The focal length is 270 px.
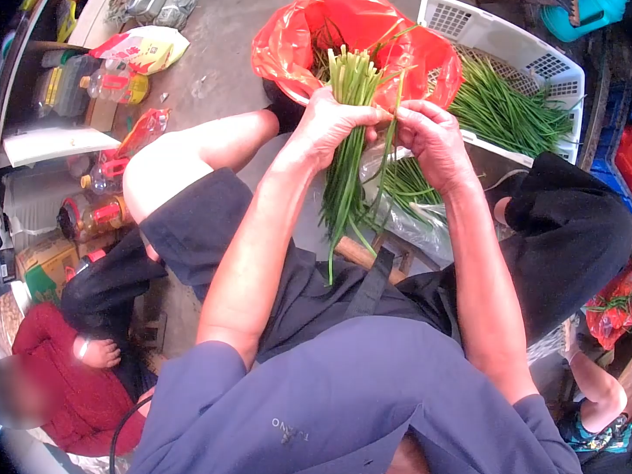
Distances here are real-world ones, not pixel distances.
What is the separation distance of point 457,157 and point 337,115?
0.145 meters

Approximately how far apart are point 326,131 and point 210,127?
9.00 inches

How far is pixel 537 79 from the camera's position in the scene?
0.465m

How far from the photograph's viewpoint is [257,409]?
0.176m

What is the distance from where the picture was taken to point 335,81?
253mm

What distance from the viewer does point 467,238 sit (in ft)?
0.930

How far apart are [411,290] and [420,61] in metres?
0.421

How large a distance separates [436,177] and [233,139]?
0.312 meters

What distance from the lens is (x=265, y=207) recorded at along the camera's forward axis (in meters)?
0.280

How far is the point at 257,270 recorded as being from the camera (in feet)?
0.946

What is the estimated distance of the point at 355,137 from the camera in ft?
1.035

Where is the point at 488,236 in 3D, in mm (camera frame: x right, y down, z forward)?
(201, -1, 266)

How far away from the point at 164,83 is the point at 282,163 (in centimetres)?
75.2

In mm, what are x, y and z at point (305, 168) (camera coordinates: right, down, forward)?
(-13, -74, 284)

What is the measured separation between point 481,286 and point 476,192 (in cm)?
11.3

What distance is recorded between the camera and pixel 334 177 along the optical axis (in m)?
0.368

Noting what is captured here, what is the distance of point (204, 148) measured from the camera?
0.352 m

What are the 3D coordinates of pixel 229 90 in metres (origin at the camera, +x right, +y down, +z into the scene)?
(-0.255, -0.407, 0.643)
